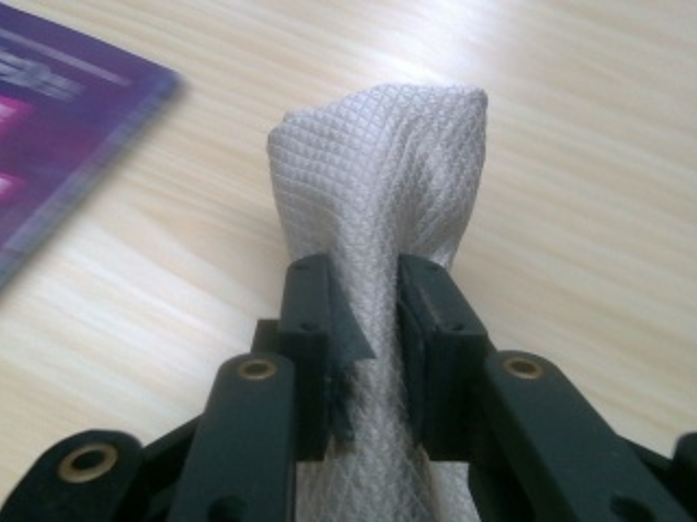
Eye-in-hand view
Using depth, how far is the spot at x=123, y=362 from the cloth at x=386, y=196? Answer in a sentence. The distance of the spot at x=123, y=362 from the cloth at x=386, y=196 is about 9.5 centimetres.
Give the depth of the cloth at x=386, y=196 relative to the camera. Answer in a sentence. The distance between the lens and the cloth at x=386, y=196 is 9.2 centimetres.
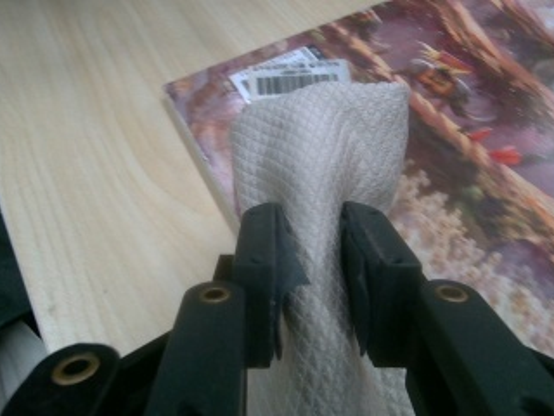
Using depth, how far is the folded quilted cloth at x=315, y=146 from the spot at x=334, y=66? Answer in a sentence. The distance of the folded quilted cloth at x=315, y=146 from the spot at x=334, y=66 is about 7.8 centimetres.
Give the depth of the folded quilted cloth at x=315, y=146 relative to the camera. Answer in a sentence. The distance between the lens and the folded quilted cloth at x=315, y=146 is 8.7 centimetres.
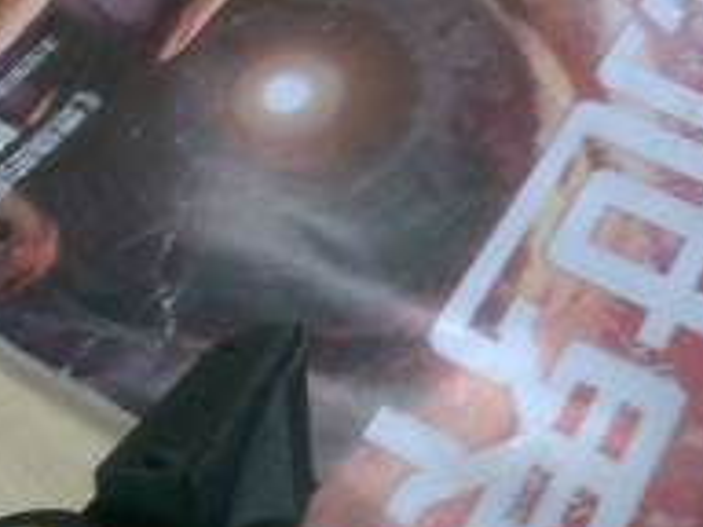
Using depth, how far is the large white title characters at x=657, y=320 from the spot at x=422, y=378? Answer in a sentence. The distance of the large white title characters at x=657, y=320 from the spot at x=422, y=378 is about 4.0 centimetres.
Give the depth of the spot at x=657, y=279 relative to the camera. Answer in a sentence. The distance between the lens and the spot at x=657, y=279 is 12.9 centimetres.
